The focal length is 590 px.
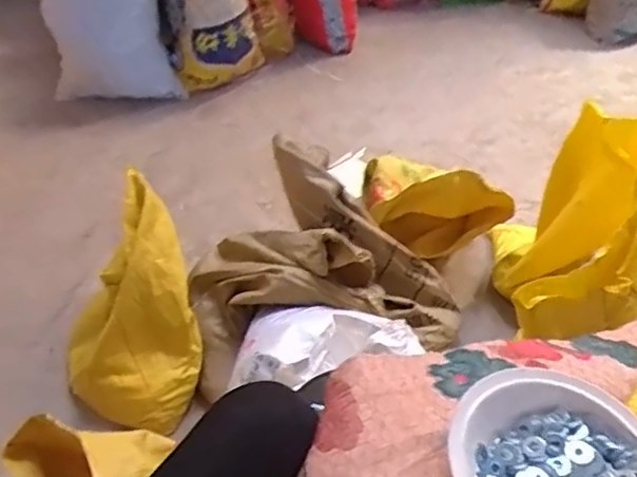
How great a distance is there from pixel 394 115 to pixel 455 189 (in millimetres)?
673

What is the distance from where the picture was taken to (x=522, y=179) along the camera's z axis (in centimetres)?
157.4

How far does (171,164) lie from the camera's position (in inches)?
53.16

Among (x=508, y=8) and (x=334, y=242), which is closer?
(x=334, y=242)

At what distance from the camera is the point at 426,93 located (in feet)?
6.23

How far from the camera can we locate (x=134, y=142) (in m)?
1.34

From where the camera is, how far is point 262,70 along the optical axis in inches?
66.46

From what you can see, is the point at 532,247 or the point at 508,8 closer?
the point at 532,247

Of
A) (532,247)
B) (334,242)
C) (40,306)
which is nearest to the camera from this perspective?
(334,242)

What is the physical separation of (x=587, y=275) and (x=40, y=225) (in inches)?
41.95

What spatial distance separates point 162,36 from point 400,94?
0.76 meters

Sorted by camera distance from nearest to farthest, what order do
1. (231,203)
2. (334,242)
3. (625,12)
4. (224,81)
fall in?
1. (334,242)
2. (231,203)
3. (224,81)
4. (625,12)

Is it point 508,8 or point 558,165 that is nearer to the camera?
point 558,165

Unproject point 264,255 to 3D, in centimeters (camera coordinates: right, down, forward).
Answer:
(-9.6, 3.1, 104.0)

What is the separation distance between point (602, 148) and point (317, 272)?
58.7 centimetres

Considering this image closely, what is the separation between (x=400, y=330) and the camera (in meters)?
0.85

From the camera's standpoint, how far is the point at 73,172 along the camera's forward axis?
1.28 m

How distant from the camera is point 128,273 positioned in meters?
0.96

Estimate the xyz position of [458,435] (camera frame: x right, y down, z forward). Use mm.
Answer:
(112, 157, 471)

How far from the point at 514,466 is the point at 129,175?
2.405 ft

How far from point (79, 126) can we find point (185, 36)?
1.173 ft

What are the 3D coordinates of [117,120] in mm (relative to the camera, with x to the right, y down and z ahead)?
(-456, -267, 1339)

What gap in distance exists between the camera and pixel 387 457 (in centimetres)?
49.0
